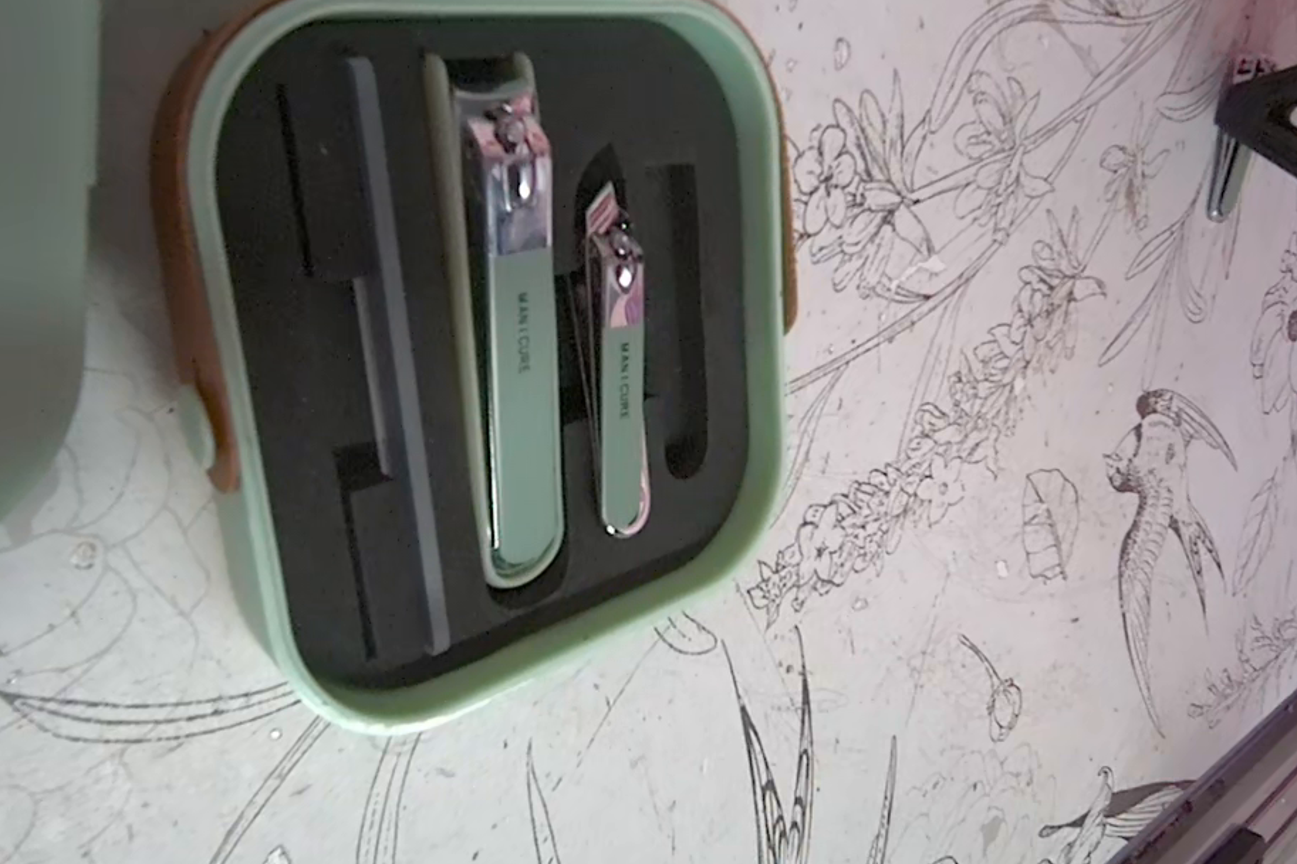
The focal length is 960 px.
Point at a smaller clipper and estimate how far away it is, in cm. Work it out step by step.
Location: (610, 297)
Endpoints: (608, 184), (617, 536)
Size in pixels = √((617 - 608)² + (536 - 184)²) = 352 px
Actual size ≈ 6.1 cm
Depth = focal length · actual size / size in pixels = 960 · 6.1 / 352 = 16.6 cm
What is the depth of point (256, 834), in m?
0.162
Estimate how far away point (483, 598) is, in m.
0.166
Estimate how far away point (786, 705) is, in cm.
24.6
